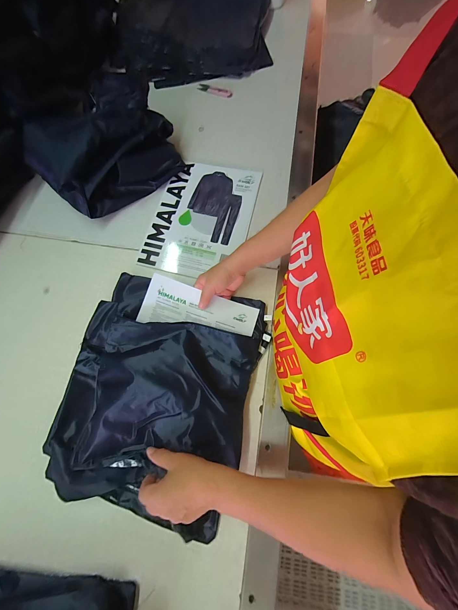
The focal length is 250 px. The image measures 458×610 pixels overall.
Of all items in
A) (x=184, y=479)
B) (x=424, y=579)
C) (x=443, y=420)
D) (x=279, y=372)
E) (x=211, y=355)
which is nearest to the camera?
(x=443, y=420)

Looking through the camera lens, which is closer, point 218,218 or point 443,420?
point 443,420

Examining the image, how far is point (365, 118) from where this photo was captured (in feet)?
0.709

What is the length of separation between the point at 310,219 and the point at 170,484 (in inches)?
14.79

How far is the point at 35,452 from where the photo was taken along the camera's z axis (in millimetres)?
416

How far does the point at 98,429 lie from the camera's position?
15.41 inches

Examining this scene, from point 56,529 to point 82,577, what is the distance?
75 mm

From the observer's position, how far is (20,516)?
0.396 metres

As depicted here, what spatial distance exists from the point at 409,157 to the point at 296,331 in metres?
0.182

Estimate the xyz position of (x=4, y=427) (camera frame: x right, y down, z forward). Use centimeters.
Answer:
(-38.9, 20.9, 43.0)

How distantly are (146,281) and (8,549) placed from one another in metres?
0.462

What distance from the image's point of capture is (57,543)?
15.29 inches

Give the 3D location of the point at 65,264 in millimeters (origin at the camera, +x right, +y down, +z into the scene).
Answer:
(-354, -91, 524)

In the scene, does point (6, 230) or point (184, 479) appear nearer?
point (184, 479)

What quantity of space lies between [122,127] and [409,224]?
1.777ft

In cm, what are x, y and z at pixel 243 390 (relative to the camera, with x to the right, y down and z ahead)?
(2.3, 14.2, 42.3)

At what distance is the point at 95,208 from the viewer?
50.9cm

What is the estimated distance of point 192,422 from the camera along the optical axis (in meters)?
0.387

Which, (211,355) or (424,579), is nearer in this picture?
(424,579)

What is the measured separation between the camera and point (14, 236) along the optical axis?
1.778 feet

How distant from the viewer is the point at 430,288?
0.515 feet

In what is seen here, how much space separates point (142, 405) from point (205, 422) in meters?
0.103

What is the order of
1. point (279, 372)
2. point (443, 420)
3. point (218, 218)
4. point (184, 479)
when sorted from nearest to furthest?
point (443, 420), point (184, 479), point (279, 372), point (218, 218)
